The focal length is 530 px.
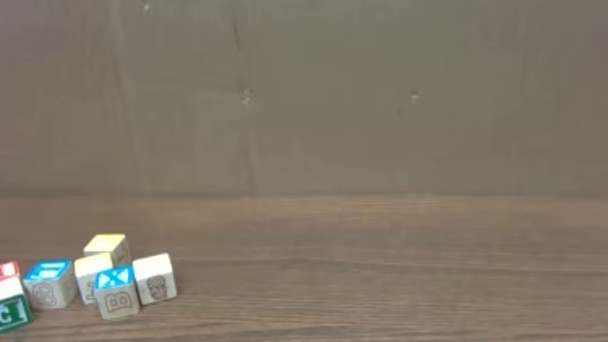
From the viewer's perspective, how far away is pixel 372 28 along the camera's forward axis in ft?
1.860

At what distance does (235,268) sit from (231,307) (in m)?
0.064

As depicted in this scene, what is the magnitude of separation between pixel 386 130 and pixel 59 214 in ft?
1.326

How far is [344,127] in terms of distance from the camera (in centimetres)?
61.0

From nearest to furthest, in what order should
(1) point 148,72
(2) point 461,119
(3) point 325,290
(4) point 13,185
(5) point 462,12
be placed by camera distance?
(3) point 325,290 → (5) point 462,12 → (2) point 461,119 → (1) point 148,72 → (4) point 13,185

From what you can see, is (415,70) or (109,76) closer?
(415,70)

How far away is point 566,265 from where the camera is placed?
45.5 centimetres

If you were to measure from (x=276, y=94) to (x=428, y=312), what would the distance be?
1.023 ft

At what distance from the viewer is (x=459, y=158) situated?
0.600m

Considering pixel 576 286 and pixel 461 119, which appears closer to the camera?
pixel 576 286

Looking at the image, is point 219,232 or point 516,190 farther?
point 516,190

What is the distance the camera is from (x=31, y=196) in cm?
70.4

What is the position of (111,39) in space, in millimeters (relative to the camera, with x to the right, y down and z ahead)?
(-219, -149, 623)

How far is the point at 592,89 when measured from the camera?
1.799 ft

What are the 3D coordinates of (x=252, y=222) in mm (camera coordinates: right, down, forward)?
(-57, 58, 584)

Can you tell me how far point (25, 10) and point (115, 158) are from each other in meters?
0.192

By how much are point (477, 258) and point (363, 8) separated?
0.922ft

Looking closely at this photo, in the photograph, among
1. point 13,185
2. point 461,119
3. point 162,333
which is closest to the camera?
point 162,333

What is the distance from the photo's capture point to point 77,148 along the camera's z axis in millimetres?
682

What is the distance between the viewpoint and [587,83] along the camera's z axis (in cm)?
54.7

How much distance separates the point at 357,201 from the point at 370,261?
0.139m

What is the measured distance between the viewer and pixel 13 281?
441 millimetres

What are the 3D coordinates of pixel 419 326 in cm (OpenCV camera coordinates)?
(8.9, 12.0, 39.3)
